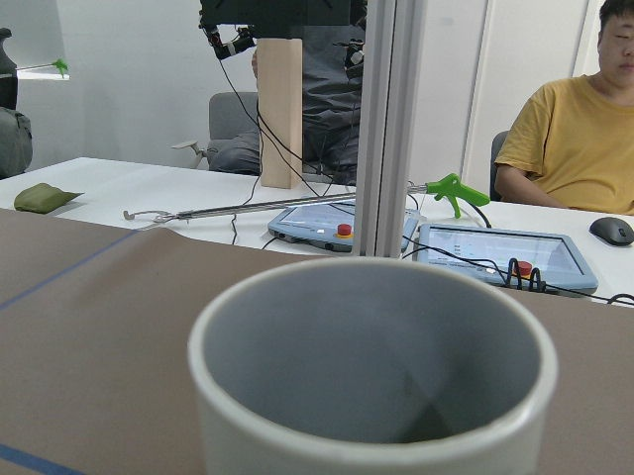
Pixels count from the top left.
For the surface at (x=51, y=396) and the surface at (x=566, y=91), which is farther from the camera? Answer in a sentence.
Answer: The surface at (x=566, y=91) lies farther out.
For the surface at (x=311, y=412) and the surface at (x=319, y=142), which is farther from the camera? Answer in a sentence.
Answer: The surface at (x=319, y=142) lies farther out.
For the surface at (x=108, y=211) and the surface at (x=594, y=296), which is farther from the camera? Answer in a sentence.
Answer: The surface at (x=108, y=211) lies farther out.
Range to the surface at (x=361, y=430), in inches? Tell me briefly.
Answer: Somewhere near 6.0in.
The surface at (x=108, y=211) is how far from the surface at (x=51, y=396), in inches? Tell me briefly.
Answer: Straight line: 31.2in.
